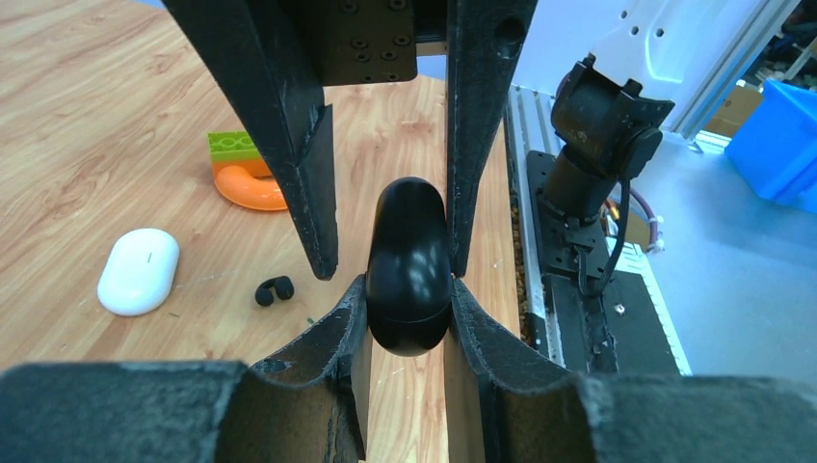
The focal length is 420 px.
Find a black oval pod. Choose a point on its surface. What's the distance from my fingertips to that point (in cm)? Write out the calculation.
Where the fingertips would meet: pixel (412, 284), depth ≈ 14.9 cm
Black oval pod: pixel (409, 284), depth ≈ 11.1 cm
Ahead = object depth − fingertip depth = 11.1 − 14.9 = -3.8 cm
Right of the fingertips ≈ 0.0 cm
Down from the fingertips ≈ -0.5 cm
Distance = √(ahead² + right² + down²) = √((-3.8)² + 0.0² + (-0.5)²) = 3.8 cm
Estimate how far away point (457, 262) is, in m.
0.143
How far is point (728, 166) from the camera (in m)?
0.627
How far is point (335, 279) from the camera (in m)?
0.320
